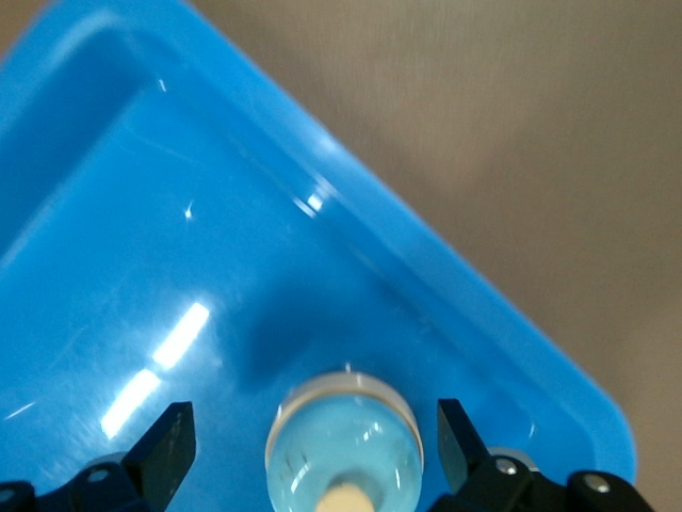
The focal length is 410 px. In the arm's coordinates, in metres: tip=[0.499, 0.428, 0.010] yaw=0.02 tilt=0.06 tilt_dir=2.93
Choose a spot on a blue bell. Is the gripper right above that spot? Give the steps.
Blue bell: at (345, 442)
Going straight down, the gripper lands at: (316, 407)
Offset right in the image: about 0.013 m
Offset up in the image: about -0.004 m
Image right, in the arm's axes = (cos(yaw), sin(yaw)) = (cos(0.02), sin(0.02)) = (1.000, 0.020)
Image up, in the arm's axes = (-sin(yaw), cos(yaw)) = (-0.020, 1.000)
Move = offset right * image right + offset up * image up = 0.013 * (1.000, 0.020) + (-0.004) * (-0.020, 1.000) = (0.013, -0.004) m
Target = tip + move = (0.499, 0.428) + (0.013, -0.004) = (0.512, 0.424) m
Length of the move = sqrt(0.013^2 + (-0.004)^2) = 0.014 m
Lined up (within 0.02 m)? 0.014 < 0.02, so yes
